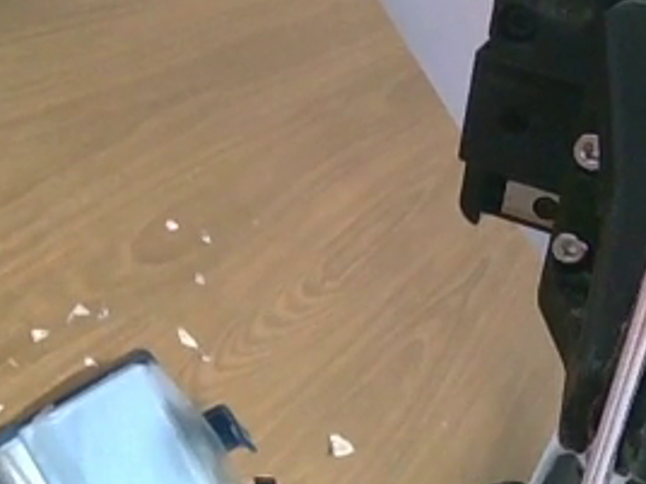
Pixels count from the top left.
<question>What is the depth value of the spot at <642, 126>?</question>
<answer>It's about 14.2 cm away.</answer>
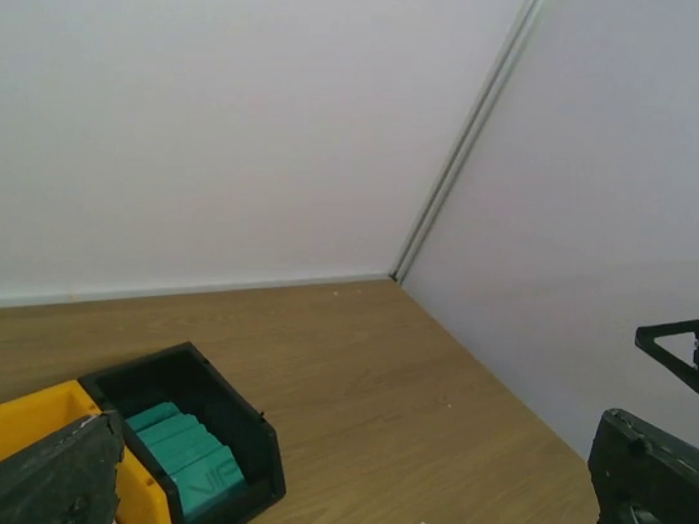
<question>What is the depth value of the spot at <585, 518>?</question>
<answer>It's about 65.7 cm away.</answer>
